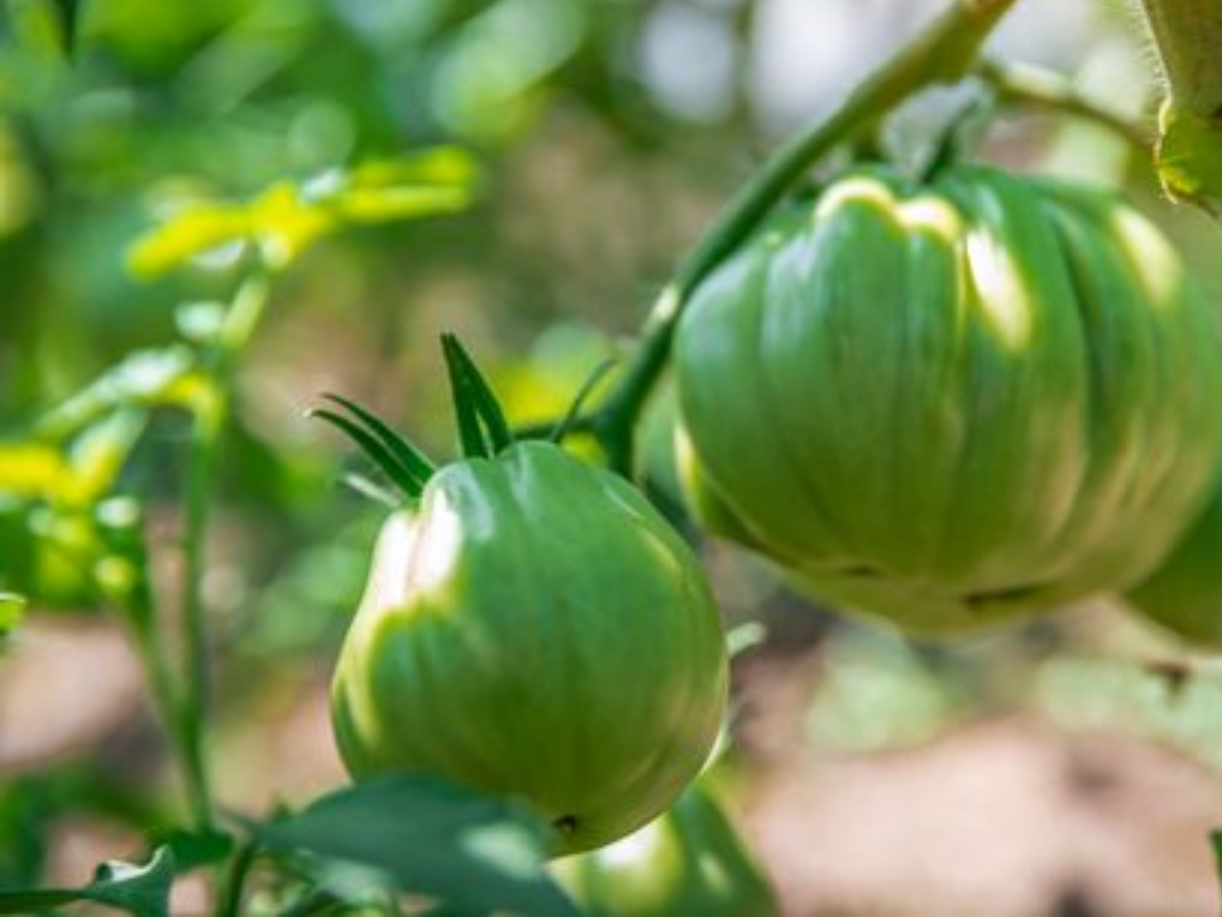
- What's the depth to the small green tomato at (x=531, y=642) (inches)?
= 18.6
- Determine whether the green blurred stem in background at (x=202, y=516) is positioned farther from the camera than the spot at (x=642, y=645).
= yep
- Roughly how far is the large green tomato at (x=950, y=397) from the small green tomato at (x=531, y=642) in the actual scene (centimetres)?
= 10.6
